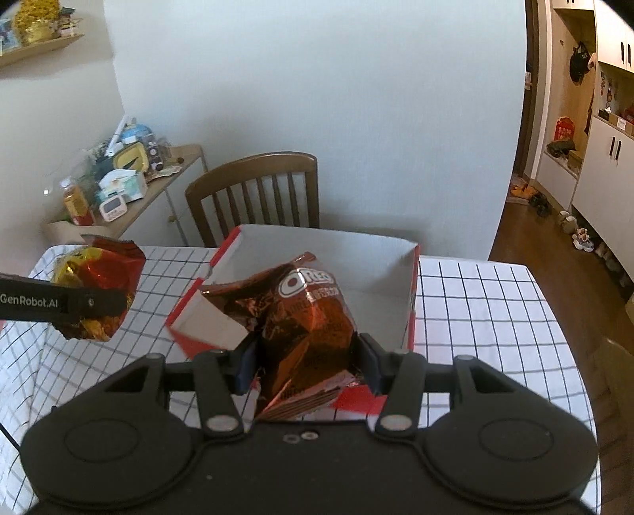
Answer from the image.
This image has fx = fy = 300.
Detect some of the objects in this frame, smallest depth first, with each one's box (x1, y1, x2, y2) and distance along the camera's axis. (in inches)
- white and red box: [166, 225, 420, 359], 17.4 in
- amber plastic bottle: [60, 177, 95, 226], 24.1 in
- white digital clock: [99, 195, 128, 222], 27.8 in
- white cabinet: [121, 193, 187, 246], 32.9 in
- white cabinet: [166, 159, 204, 247], 36.6 in
- brown wooden chair: [185, 152, 319, 247], 36.9 in
- shoe: [537, 201, 552, 217], 73.3 in
- shoe: [529, 192, 548, 207], 76.1 in

